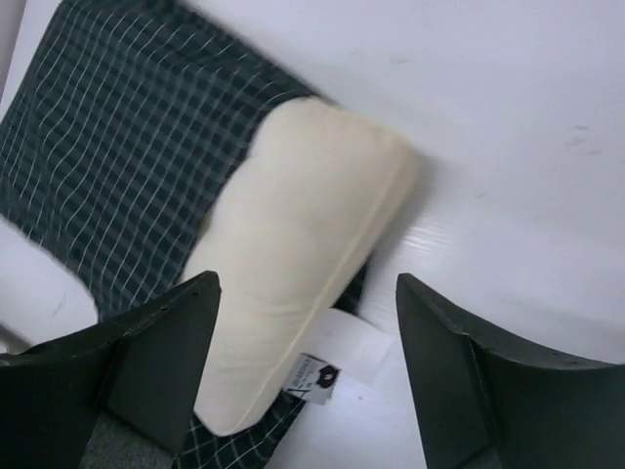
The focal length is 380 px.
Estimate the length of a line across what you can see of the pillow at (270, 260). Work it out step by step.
Real size ≈ 12.7 cm
Endpoints: (210, 220), (334, 302)
Apparent size = sqrt((334 - 210)^2 + (302 - 220)^2) = 149 px
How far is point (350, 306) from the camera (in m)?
0.357
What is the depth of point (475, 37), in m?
0.333
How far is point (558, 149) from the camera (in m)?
0.302
